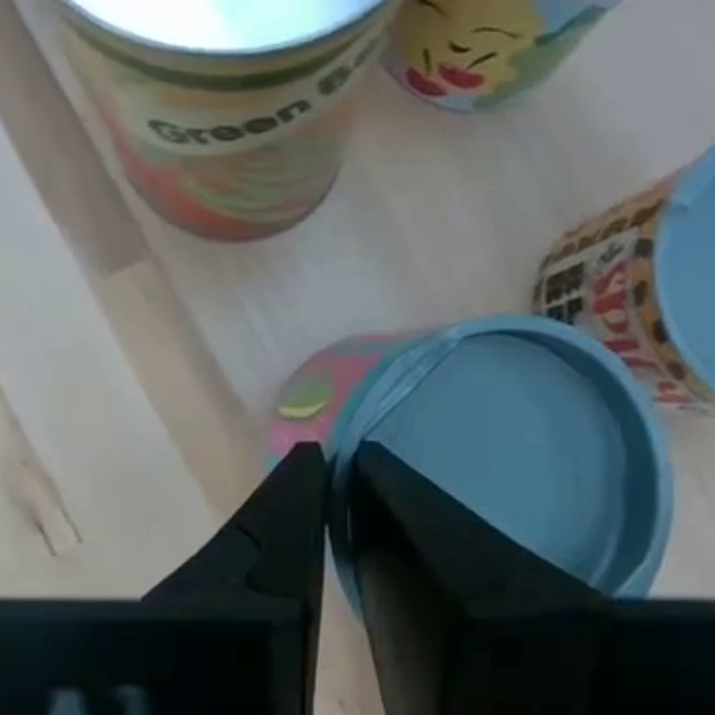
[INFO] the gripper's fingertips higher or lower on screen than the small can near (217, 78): Lower
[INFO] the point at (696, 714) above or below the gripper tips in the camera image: Below
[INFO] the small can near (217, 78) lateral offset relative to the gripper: 19 mm to the left
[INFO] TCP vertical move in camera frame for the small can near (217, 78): Up
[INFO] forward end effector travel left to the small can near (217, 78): 8 mm
